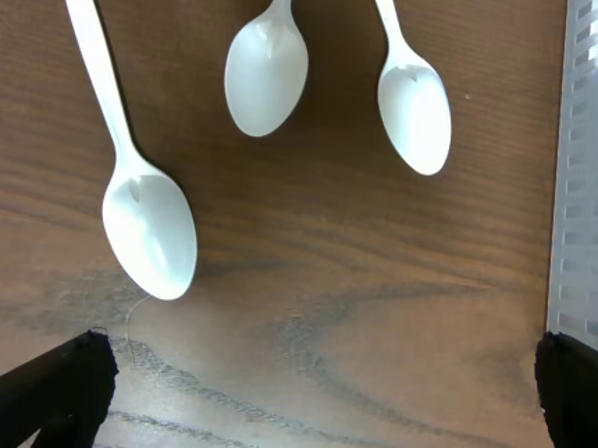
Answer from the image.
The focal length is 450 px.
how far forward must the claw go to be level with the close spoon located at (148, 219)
About 103 mm
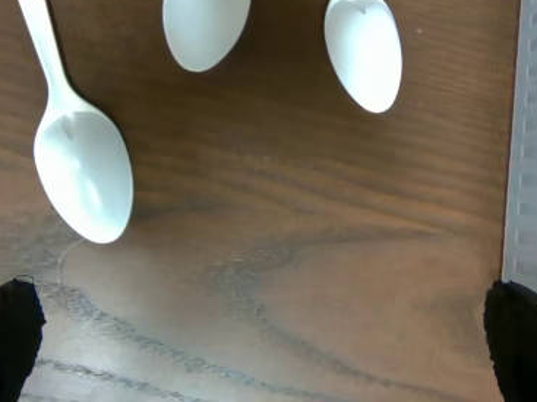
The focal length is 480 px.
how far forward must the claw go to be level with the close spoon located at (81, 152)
About 105 mm
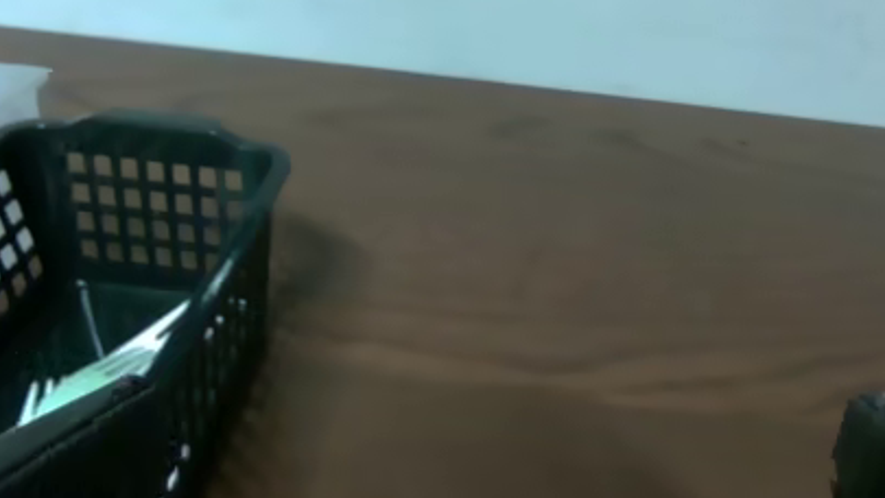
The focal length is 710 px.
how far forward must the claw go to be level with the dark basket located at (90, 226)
About 220 mm
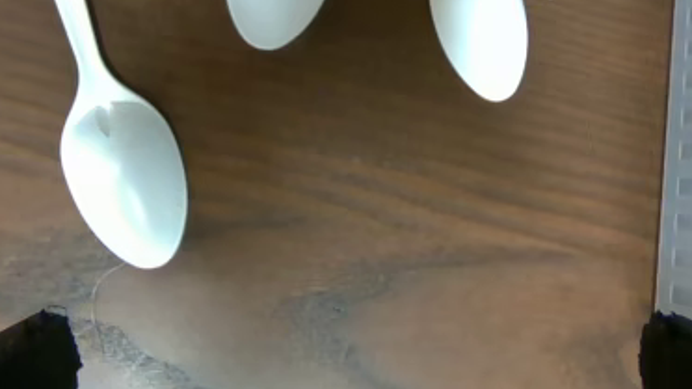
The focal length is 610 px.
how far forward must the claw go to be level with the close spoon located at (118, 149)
About 105 mm
